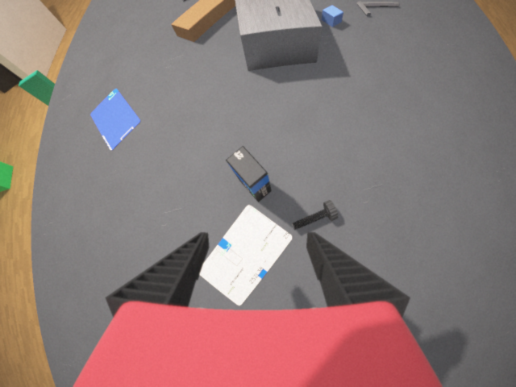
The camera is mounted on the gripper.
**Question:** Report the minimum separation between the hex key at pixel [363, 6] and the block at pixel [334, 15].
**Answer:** 4.7 cm

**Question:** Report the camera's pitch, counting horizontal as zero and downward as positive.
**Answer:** 77°

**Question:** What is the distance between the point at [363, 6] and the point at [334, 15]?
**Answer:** 7.5 cm

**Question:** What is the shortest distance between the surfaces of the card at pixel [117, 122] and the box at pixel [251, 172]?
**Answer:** 15.2 cm

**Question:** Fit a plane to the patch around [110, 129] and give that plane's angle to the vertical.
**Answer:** 90°

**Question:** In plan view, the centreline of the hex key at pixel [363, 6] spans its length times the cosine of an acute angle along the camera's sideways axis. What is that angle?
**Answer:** 15°

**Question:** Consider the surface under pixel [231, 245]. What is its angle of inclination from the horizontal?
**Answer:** 0°

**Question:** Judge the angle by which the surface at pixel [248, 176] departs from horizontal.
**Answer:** 0°

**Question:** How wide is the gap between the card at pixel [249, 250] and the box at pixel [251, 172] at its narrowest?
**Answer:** 0.7 cm

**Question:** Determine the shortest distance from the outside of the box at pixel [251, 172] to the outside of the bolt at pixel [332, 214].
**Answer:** 3.7 cm

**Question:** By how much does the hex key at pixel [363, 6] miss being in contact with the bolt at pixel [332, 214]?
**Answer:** 29.1 cm

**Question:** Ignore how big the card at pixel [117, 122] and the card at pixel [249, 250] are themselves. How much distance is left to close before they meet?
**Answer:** 17.3 cm

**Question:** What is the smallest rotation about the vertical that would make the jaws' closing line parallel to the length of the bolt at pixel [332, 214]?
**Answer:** 22°

